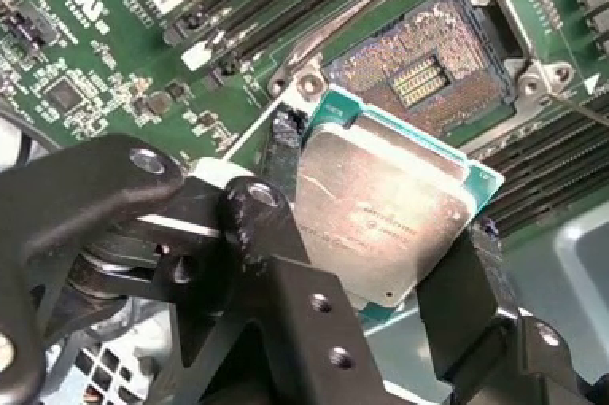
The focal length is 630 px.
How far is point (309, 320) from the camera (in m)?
0.09
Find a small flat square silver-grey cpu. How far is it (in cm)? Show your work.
Location: (380, 219)
Edges: (298, 165), (446, 248)
Size in pixels = sqrt((446 - 298)^2 + (248 - 165)^2) = 170 px
True size ≈ 4.0 cm
Distance from the camera = focal length * true size / size in pixels = 630 * 4.0 / 170 = 14.8 cm
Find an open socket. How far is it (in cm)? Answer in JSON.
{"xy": [436, 59], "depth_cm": 23.8}
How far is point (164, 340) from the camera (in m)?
0.34
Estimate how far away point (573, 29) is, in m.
0.23
